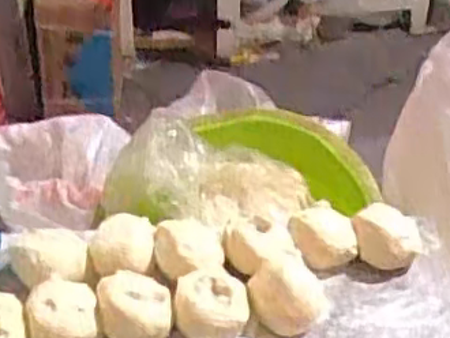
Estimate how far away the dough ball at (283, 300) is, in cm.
56.1
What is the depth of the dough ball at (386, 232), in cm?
62.3
